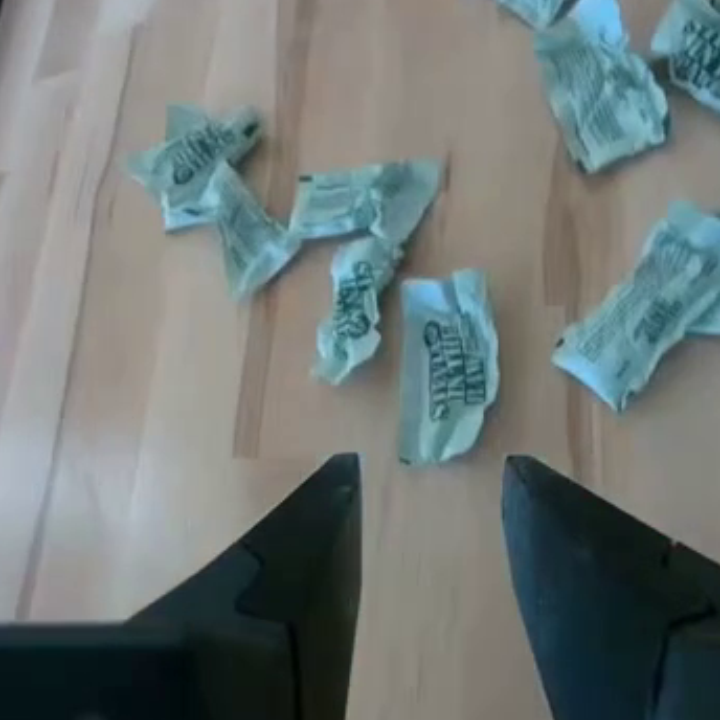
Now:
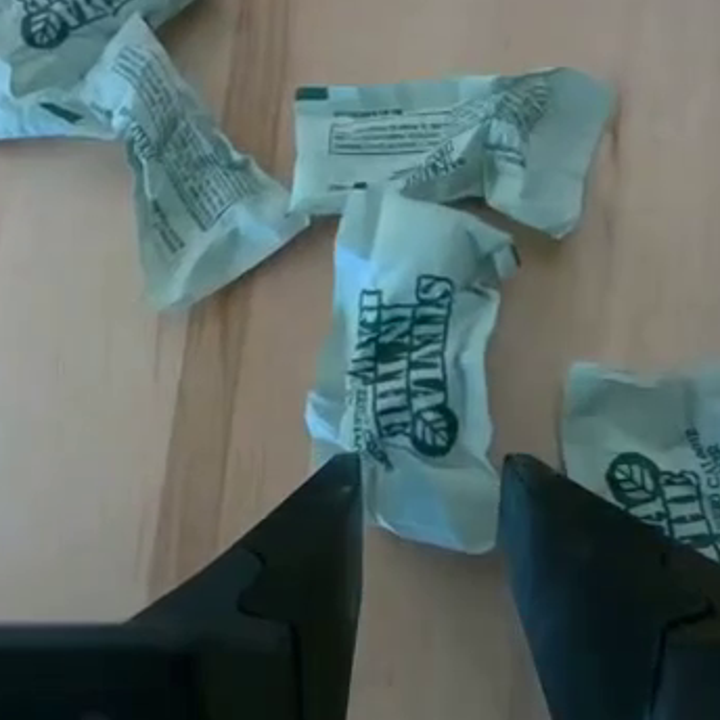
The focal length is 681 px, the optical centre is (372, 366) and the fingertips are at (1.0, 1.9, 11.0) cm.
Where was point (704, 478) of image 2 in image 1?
[460, 327]
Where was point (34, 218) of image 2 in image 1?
[183, 267]
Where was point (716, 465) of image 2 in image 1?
[467, 321]
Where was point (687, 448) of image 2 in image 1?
[454, 315]
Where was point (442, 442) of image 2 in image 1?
[361, 331]
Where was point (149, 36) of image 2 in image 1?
[229, 169]
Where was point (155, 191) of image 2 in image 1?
[232, 241]
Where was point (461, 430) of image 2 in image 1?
[370, 323]
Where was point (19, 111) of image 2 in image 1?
[175, 215]
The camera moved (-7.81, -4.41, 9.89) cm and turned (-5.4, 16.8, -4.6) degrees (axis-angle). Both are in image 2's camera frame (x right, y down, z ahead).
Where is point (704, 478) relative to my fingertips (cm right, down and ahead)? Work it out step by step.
Match in image 1: (460, 327)
Lens distortion: small
Without the rotation = (460, 327) rotated by (5.4, -16.8, 4.6) degrees = (264, 261)
Parallax in x = 264 - 704 = -440 px
Pixels from centre = 264 - 372 = -108 px
Depth = (focal length · move right - pixels from centre · move ahead) / parallax = (681 · (-7.81) - (-108) · 9.89) / (-440) = (-5318.61 - (-1068.12)) / (-440) = -4250.49 / (-440) = 9.7 cm
Right of the camera = (x - centre x) · depth / focal length = (704 - 372) · 9.7 / 681 = 4.7 cm
Down from the camera = (y - centre y) · depth / focal length = (478 - 366) · 9.7 / 681 = 1.6 cm
Offset = (right, down, depth) - fingertips = (4.7, 1.6, 9.7) - (1.0, 1.9, 11.0) = (3.7, -0.3, -1.3) cm
Between the fingers? maybe
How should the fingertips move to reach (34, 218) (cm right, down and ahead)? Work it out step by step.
Match in image 1: (183, 267)
Lens distortion: small
Without the rotation = (183, 267) rotated by (5.4, -16.8, 4.6) degrees = (-52, 155)
Parallax in x = -52 - 34 = -86 px
Pixels from centre = -52 - 372 = -424 px
Depth = (focal length · move right - pixels from centre · move ahead) / parallax = (681 · (-7.81) - (-424) · 9.89) / (-86) = (-5318.61 - (-4193.36)) / (-86) = -1125.25 / (-86) = 13.1 cm
Right of the camera = (x - centre x) · depth / focal length = (34 - 372) · 13.1 / 681 = -6.5 cm
Down from the camera = (y - centre y) · depth / focal length = (218 - 366) · 13.1 / 681 = -2.8 cm
Offset = (right, down, depth) - fingertips = (-6.5, -2.8, 13.1) - (1.0, 1.9, 11.0) = (-7.5, -4.7, 2.1) cm
Between the fingers? no
